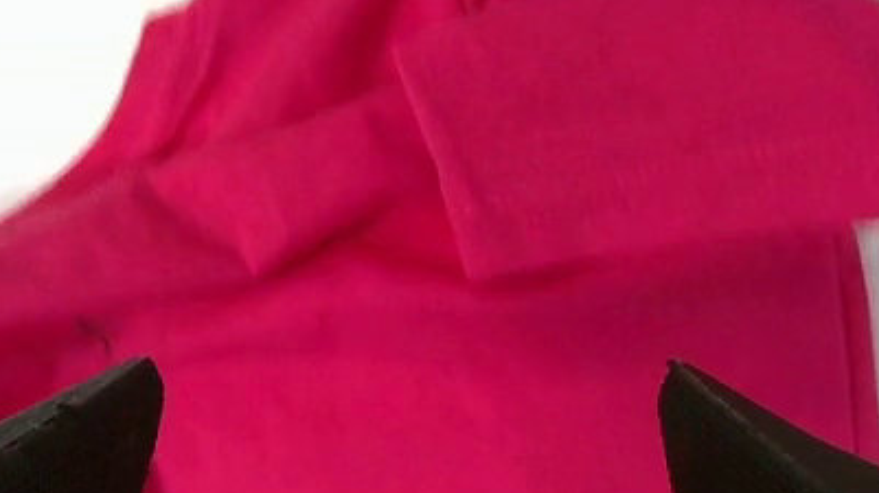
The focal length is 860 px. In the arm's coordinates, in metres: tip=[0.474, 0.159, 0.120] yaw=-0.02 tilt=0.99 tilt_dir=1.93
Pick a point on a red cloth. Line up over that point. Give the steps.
Red cloth: at (467, 163)
Where the gripper would land: (600, 348)
Offset right in the picture ≈ -0.027 m
Offset up in the picture ≈ 0.048 m
Picture right, in the arm's axes = (cos(yaw), sin(yaw)) = (cos(-0.02), sin(-0.02)) = (1.000, -0.020)
Picture up, in the arm's axes = (-sin(yaw), cos(yaw)) = (0.020, 1.000)
Move = offset right * picture right + offset up * picture up = -0.027 * (1.000, -0.020) + 0.048 * (0.020, 1.000) = (-0.026, 0.049) m
Target = tip + move = (0.474, 0.159) + (-0.026, 0.049) = (0.448, 0.208) m
Distance to move = sqrt((-0.026)^2 + 0.049^2) = 0.055 m
Lined up already (within 0.02 m)? 0.055 >= 0.02, so no
